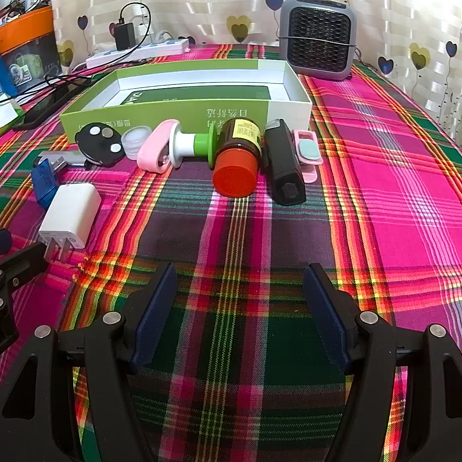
Query: To drag the white charger away from the red lid, should I pull it rightward in the picture?
Result: no
Query: In a pixel editor, which arrow, right or left, would you hold to drag a marker placed on the grey fan heater over to the pink roller?
Result: left
Query: Working leftmost-first in the camera view, which should be grasped before the other, the pink roller or the red lid?
Result: the pink roller
Query: Does `assert z(the white charger) >= z(the grey fan heater)` pass, with z the distance along the camera's optical axis?
Result: no
Query: If a flashlight at the white charger were aimed straight at the grey fan heater, which way across the photo would its beam point, left or right?
Result: right
